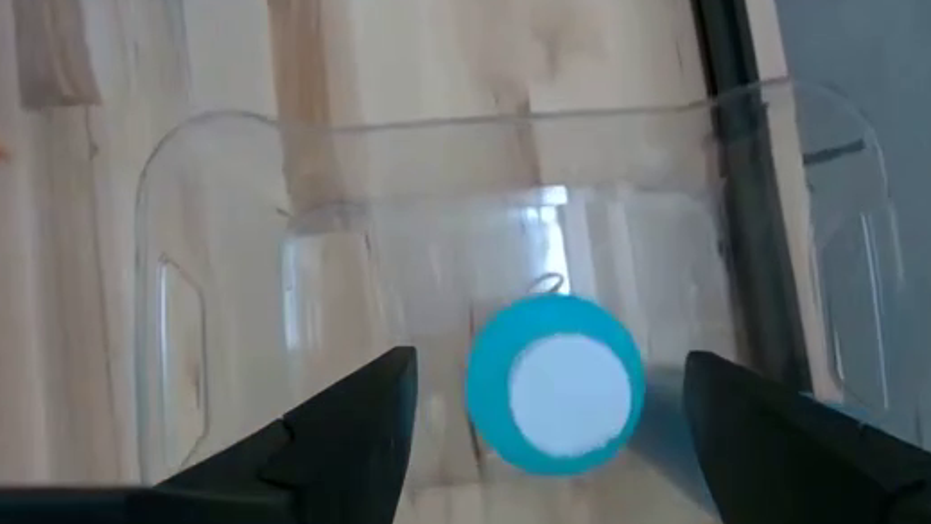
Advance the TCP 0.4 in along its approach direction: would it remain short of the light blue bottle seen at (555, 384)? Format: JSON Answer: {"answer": true}
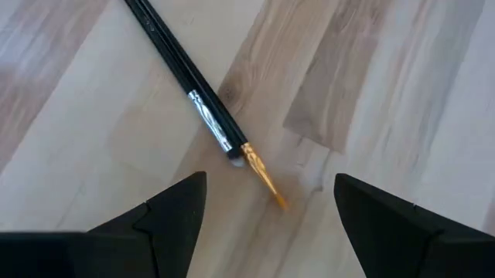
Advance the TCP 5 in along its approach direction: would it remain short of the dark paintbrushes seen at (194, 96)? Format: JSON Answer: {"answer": false}
